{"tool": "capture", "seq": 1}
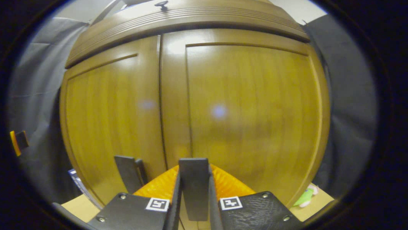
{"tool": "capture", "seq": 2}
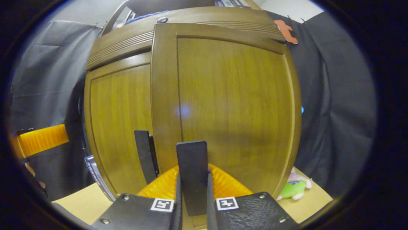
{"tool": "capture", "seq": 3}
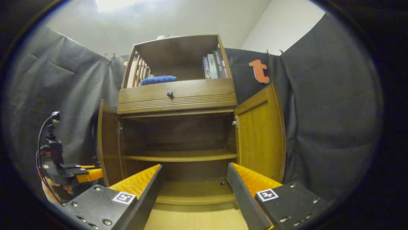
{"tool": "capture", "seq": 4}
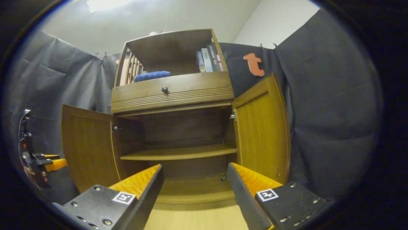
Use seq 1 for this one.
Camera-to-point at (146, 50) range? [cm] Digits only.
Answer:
13.7
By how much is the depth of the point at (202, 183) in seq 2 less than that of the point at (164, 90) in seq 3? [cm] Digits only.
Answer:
38.5
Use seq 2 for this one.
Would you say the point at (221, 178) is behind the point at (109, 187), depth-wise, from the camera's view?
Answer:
no
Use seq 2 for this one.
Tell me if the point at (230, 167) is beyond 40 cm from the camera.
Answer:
no
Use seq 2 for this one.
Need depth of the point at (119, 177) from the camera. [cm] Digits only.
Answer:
25.6
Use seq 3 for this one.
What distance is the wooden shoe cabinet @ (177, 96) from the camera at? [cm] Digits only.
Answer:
50.0
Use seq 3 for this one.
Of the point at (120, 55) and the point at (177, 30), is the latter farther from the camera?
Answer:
yes
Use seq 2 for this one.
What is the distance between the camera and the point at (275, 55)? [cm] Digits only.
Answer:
18.1
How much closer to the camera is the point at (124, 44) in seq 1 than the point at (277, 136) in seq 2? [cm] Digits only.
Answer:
6.3
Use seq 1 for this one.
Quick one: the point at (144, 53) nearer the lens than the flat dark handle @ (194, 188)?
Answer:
no
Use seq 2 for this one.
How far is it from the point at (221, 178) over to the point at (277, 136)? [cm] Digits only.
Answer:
14.8
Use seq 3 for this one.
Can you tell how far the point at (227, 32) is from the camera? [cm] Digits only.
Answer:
171.7
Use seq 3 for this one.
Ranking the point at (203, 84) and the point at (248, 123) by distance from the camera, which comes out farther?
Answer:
point at (203, 84)
